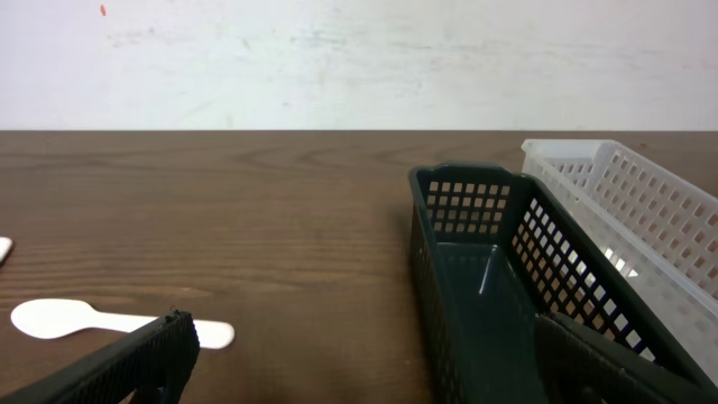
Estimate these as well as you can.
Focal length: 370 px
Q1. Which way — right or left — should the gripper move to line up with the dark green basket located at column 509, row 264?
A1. Right

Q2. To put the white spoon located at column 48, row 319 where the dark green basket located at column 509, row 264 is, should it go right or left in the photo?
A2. Right

